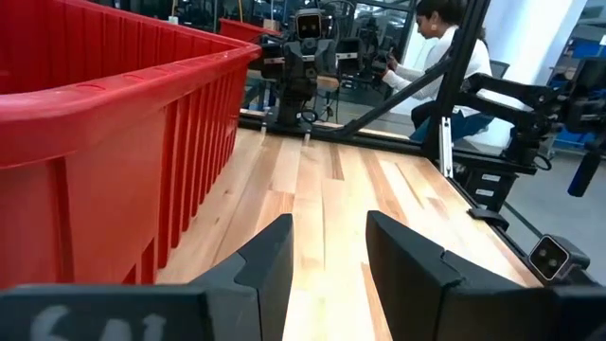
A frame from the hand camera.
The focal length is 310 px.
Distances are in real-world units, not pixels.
The spot at (279, 199) and the spot at (165, 114) sit about 29.0 cm from each other.
The spot at (355, 230) and the spot at (39, 62) sit about 63.8 cm from each other.
The spot at (269, 170) and the spot at (167, 229) sit about 32.3 cm from each other.
Comparing the spot at (279, 199) and the spot at (167, 229), the more distant object is the spot at (279, 199).
The range from the camera to the spot at (39, 62) is 55.5 cm.
Comparing the spot at (269, 170) and the spot at (165, 114), the smaller distance from the camera belongs to the spot at (165, 114).
